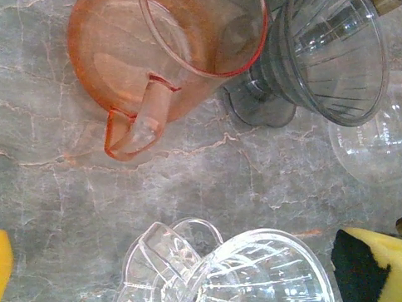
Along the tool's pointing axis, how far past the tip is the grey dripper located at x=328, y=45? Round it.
19 centimeters
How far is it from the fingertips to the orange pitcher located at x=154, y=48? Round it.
9 centimeters
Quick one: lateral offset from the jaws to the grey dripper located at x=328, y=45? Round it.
12 centimeters right
